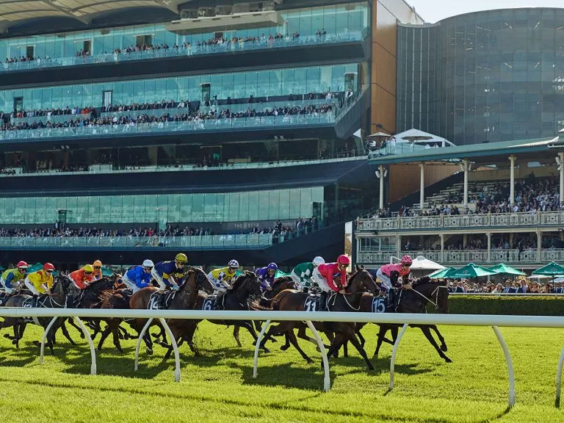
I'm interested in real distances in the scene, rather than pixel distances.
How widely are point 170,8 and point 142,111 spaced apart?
5509 millimetres

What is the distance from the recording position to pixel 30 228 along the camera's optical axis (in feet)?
153

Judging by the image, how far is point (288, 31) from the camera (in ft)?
140

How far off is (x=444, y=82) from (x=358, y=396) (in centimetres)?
3884

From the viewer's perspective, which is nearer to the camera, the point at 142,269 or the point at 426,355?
the point at 426,355

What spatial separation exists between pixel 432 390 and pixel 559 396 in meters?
1.57

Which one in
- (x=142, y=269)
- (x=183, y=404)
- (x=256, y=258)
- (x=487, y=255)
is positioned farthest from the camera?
(x=256, y=258)

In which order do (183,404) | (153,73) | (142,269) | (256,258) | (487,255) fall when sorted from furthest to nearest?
(153,73) > (256,258) > (487,255) > (142,269) > (183,404)

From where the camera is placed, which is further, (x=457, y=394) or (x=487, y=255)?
(x=487, y=255)

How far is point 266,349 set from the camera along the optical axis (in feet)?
44.4

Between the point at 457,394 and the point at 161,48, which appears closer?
the point at 457,394

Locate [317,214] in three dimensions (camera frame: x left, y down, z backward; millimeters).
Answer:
(-1582, 147, -39094)

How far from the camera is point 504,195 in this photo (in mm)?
34938

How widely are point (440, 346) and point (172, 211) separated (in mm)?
30833

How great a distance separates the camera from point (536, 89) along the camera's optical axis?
42406 millimetres

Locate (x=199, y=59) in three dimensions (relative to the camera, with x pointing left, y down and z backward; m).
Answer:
(4.09, -7.54, -43.53)

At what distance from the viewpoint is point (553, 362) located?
11359 mm

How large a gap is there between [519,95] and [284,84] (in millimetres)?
11363

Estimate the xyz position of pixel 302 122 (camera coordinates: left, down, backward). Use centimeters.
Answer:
(-95, -405, -3997)

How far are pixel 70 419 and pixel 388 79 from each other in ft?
130

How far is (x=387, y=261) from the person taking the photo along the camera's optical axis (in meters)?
35.7

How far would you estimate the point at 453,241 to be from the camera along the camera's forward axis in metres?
34.8

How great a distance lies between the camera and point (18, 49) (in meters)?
49.1
